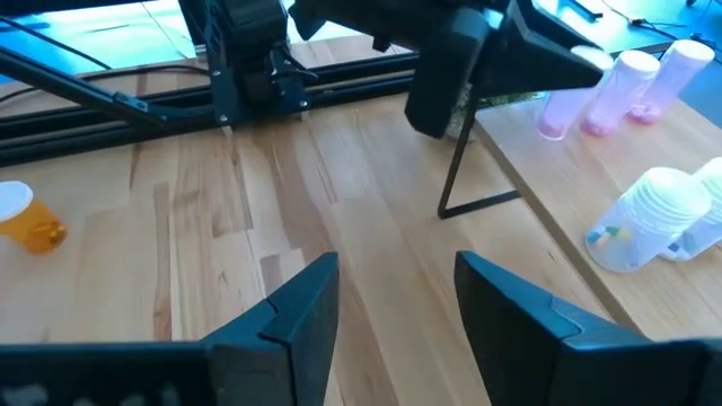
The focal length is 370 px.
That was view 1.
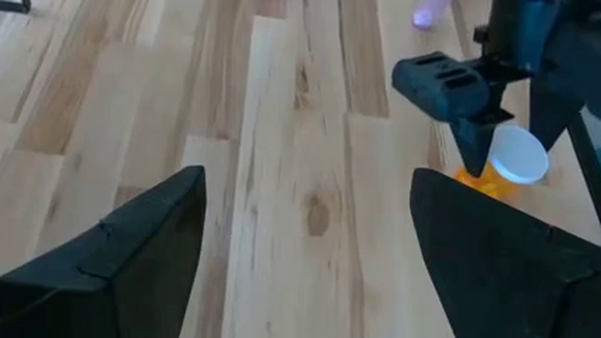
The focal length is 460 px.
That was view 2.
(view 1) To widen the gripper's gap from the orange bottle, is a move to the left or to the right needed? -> right
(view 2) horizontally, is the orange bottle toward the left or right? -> right
